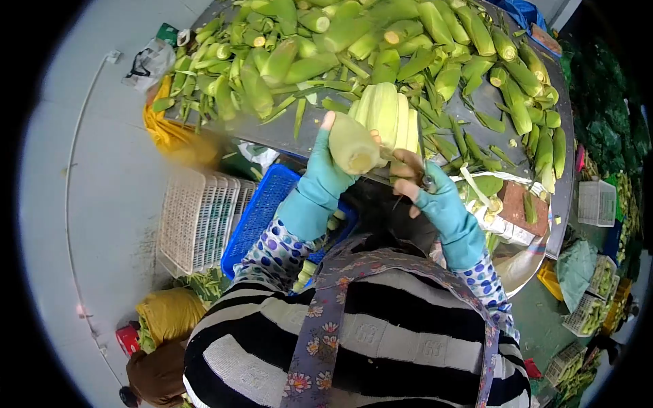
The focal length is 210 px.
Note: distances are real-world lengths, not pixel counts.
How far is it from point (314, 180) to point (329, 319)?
223 mm

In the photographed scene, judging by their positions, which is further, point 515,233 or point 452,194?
point 515,233

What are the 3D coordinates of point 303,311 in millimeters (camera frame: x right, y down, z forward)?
(-32, 100, 175)

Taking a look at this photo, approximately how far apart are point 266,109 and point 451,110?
609 millimetres

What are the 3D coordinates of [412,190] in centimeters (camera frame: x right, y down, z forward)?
(11.0, -2.0, 29.8)

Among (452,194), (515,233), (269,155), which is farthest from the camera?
(269,155)

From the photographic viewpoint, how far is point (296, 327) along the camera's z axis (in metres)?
0.15

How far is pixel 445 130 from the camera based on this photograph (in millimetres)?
548

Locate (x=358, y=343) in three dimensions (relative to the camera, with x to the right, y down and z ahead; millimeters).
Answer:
(17, 115, 144)

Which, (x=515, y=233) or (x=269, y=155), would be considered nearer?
(x=515, y=233)

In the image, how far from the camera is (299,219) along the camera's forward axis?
34.0 centimetres

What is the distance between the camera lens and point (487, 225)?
51.3 centimetres

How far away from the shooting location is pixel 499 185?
45.9 cm

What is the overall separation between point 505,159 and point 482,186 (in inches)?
6.39

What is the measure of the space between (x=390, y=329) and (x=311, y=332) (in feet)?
0.22

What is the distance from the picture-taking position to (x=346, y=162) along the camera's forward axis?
0.29m

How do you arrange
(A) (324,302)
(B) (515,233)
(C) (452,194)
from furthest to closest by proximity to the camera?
(B) (515,233)
(C) (452,194)
(A) (324,302)

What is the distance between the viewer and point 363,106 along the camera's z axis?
0.47 meters

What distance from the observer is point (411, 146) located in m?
0.50

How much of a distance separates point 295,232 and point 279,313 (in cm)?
17.8

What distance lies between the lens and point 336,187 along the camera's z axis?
35.2 cm

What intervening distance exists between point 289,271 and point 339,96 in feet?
1.73
